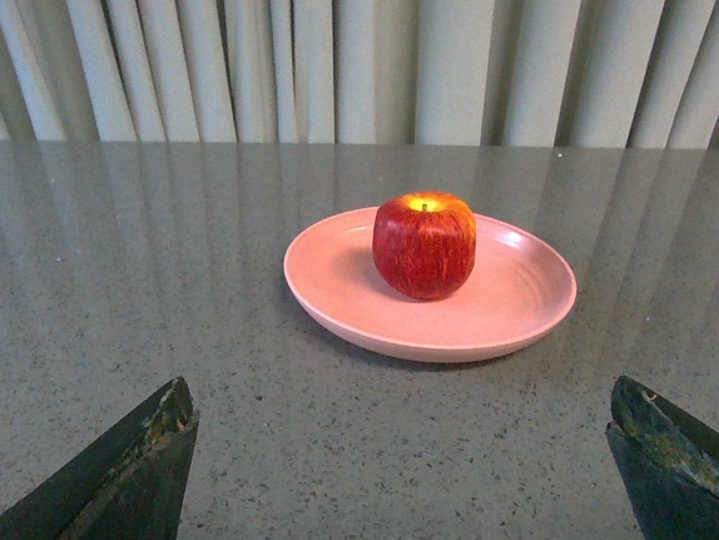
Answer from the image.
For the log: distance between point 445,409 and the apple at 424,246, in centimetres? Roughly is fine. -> Approximately 10 cm.
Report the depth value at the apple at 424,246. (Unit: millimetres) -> Approximately 310 mm.
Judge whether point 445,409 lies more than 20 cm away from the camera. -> Yes.
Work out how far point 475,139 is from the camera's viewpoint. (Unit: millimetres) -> Approximately 738 mm.
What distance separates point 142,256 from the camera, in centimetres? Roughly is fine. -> Approximately 40 cm.
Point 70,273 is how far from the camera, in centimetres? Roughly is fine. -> Approximately 38 cm.
